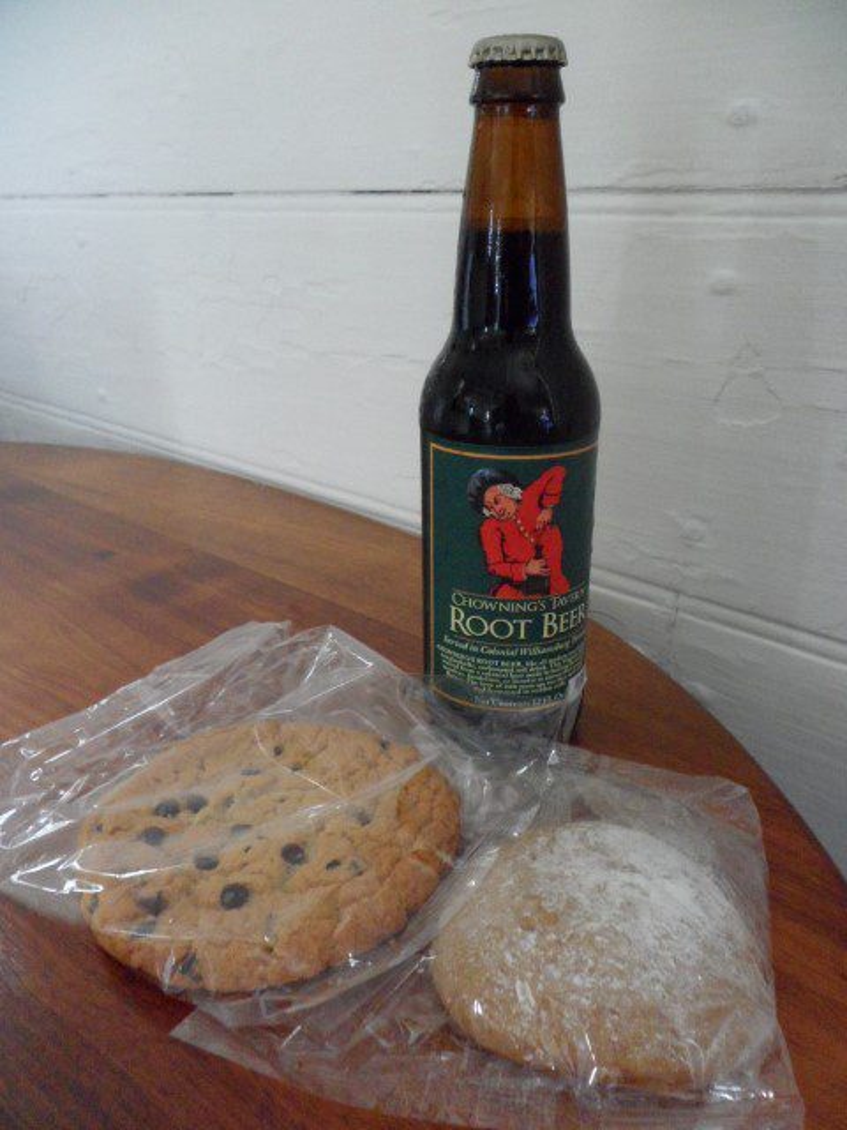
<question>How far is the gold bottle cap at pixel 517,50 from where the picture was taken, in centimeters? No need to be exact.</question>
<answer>36 cm</answer>
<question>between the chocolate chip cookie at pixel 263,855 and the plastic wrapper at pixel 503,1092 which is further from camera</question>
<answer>the chocolate chip cookie</answer>
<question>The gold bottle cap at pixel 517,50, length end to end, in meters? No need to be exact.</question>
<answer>0.03 m</answer>
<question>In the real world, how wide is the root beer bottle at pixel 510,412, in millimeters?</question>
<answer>59 mm</answer>
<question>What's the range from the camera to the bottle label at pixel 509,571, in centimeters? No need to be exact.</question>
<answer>39 cm</answer>
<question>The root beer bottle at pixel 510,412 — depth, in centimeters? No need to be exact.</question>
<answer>39 cm</answer>
